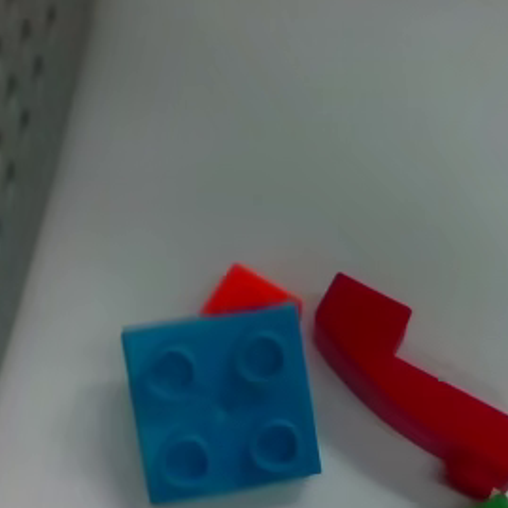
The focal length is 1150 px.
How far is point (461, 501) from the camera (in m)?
0.210
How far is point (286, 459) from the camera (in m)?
0.199
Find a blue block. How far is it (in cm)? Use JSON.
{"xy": [225, 410], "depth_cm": 19.8}
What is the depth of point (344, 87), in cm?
23.4
